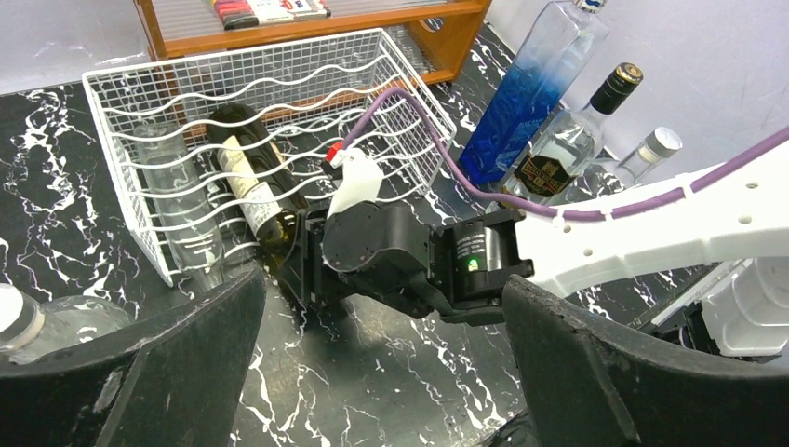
What's the approach-axis offset to the bottle at (568, 33) from the fingertips, in metres?
roughly 0.357 m
How far away along the pointing direction is the black-and-gold whisky label at (541, 172) from the gripper fingertips, in metres?
roughly 0.296 m
The gripper must shift which way to line up with the black-and-gold whisky label at (541, 172), left or right?
right
